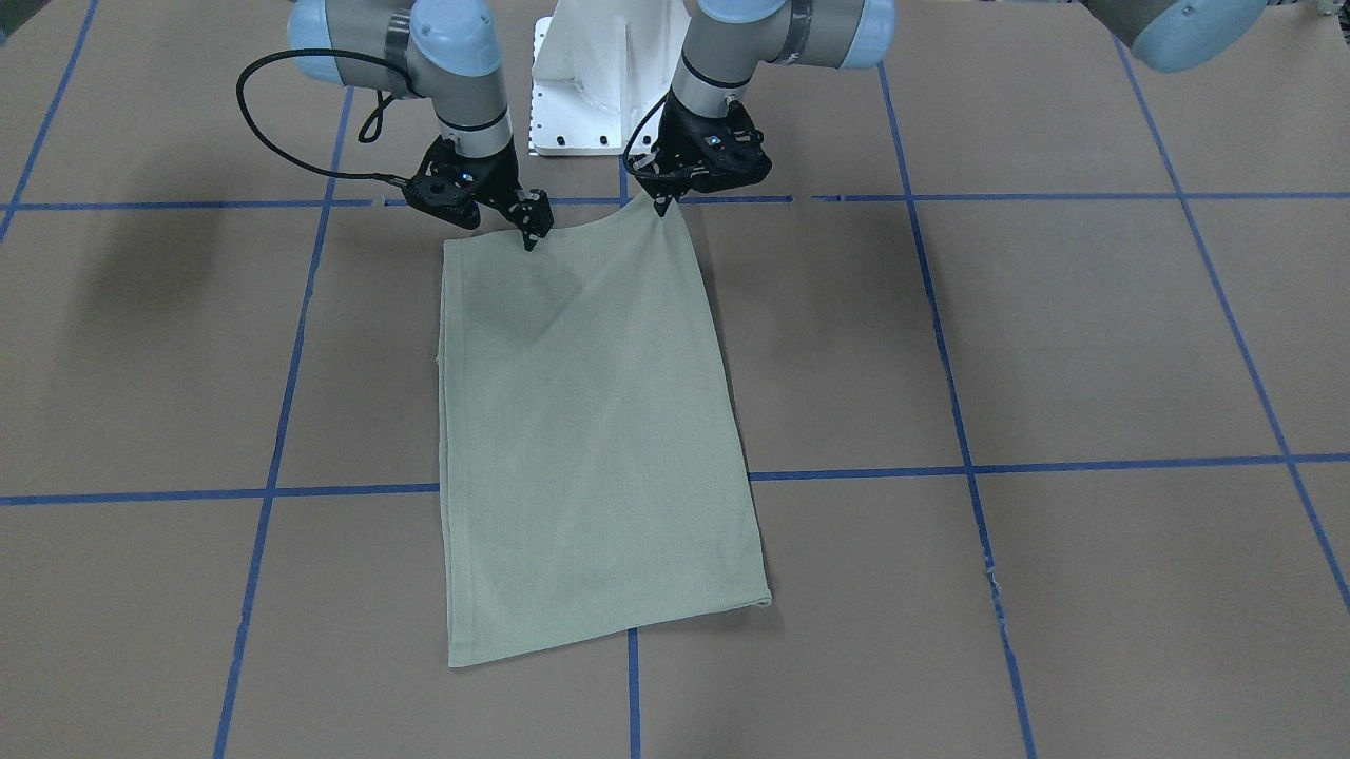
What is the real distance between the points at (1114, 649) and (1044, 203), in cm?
59.6
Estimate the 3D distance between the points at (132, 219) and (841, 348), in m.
0.94
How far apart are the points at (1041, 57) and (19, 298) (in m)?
1.47
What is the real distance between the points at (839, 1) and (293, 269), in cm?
72.1
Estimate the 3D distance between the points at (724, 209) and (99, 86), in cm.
90.8
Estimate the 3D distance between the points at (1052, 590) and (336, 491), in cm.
80.3
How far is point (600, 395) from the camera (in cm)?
87.1
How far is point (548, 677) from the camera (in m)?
0.75
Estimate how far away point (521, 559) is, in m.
0.79
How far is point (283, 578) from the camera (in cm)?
77.6
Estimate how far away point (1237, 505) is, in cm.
85.3
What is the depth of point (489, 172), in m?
0.80
